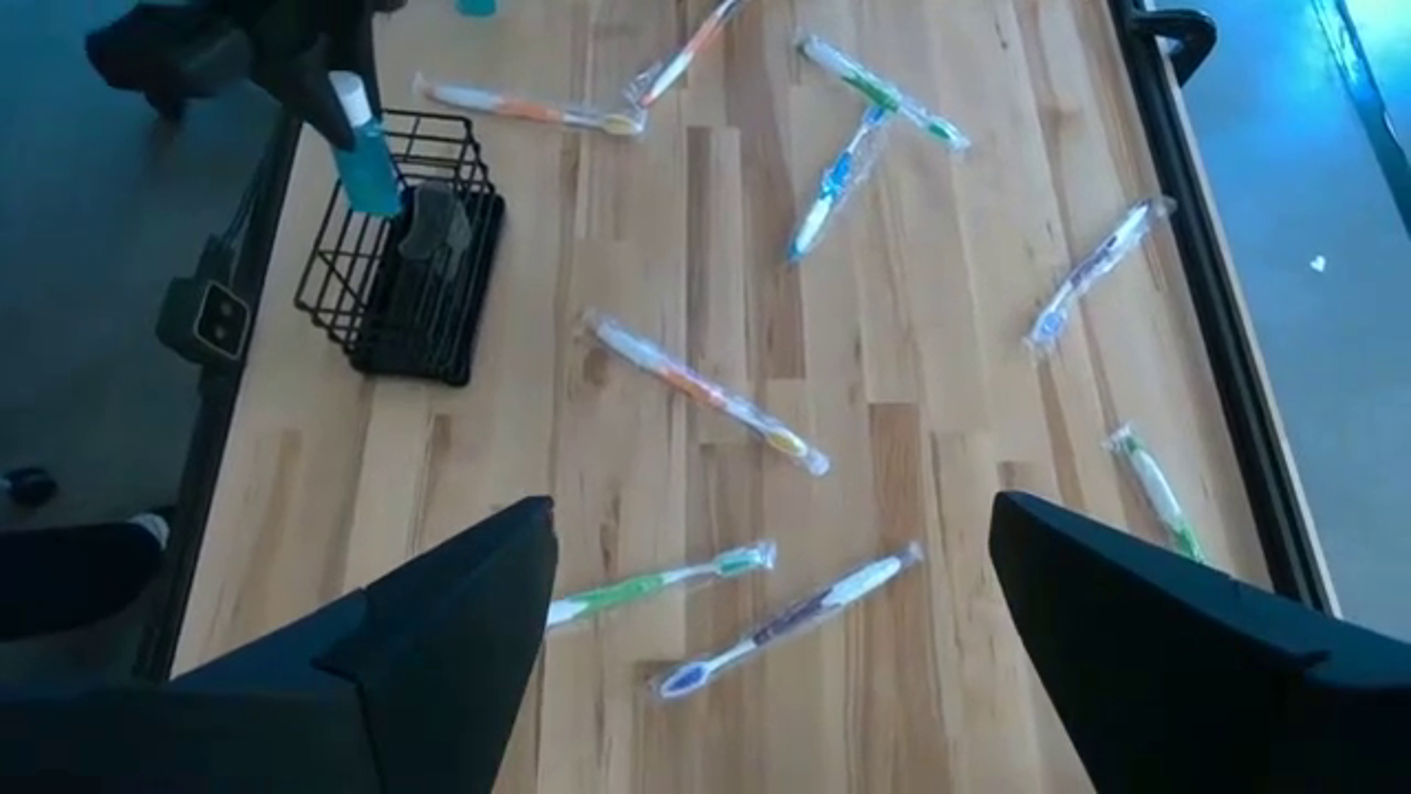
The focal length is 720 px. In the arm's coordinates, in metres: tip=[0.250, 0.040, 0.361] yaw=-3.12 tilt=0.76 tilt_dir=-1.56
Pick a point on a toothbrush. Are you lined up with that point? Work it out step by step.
Toothbrush: pixel (688, 680)
Where the gripper would land, going straight down: (728, 651)
Offset right in the picture ≈ -0.024 m
Offset up in the picture ≈ -0.017 m
Picture right, in the arm's axes = (cos(yaw), sin(yaw)) = (cos(-3.12), sin(-3.12)) = (-1.000, -0.022)
Picture up, in the arm's axes = (-sin(yaw), cos(yaw)) = (0.022, -1.000)
Move = offset right × picture right + offset up × picture up = -0.024 × (-1.000, -0.022) + (-0.017) × (0.022, -1.000) = (0.024, 0.018) m
Target = tip + move = (0.250, 0.040) + (0.024, 0.018) = (0.274, 0.058) m
Distance to move = √(0.024² + 0.018²) = 0.030 m
Lined up (within 0.02 m)? 0.030 ≥ 0.02, so no
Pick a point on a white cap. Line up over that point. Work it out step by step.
White cap: pixel (345, 80)
Where the gripper would land, going straight down: (728, 651)
Offset right in the picture ≈ -0.214 m
Offset up in the picture ≈ 0.281 m
Picture right, in the arm's axes = (cos(yaw), sin(yaw)) = (cos(-3.12), sin(-3.12)) = (-1.000, -0.022)
Picture up, in the arm's axes = (-sin(yaw), cos(yaw)) = (0.022, -1.000)
Move = offset right × picture right + offset up × picture up = -0.214 × (-1.000, -0.022) + 0.281 × (0.022, -1.000) = (0.220, -0.276) m
Target = tip + move = (0.250, 0.040) + (0.220, -0.276) = (0.470, -0.236) m
Distance to move = √(0.220² + (-0.276)²) = 0.353 m
Already lined up (within 0.02 m)? 0.353 ≥ 0.02, so no
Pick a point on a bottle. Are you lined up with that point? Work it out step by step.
Bottle: pixel (364, 162)
Where the gripper would land, going straight down: (728, 651)
Offset right in the picture ≈ -0.218 m
Offset up in the picture ≈ 0.261 m
Picture right, in the arm's axes = (cos(yaw), sin(yaw)) = (cos(-3.12), sin(-3.12)) = (-1.000, -0.022)
Picture up, in the arm's axes = (-sin(yaw), cos(yaw)) = (0.022, -1.000)
Move = offset right × picture right + offset up × picture up = -0.218 × (-1.000, -0.022) + 0.261 × (0.022, -1.000) = (0.224, -0.256) m
Target = tip + move = (0.250, 0.040) + (0.224, -0.256) = (0.474, -0.216) m
Distance to move = √(0.224² + (-0.256)²) = 0.340 m
Lined up (within 0.02 m)? 0.340 ≥ 0.02, so no
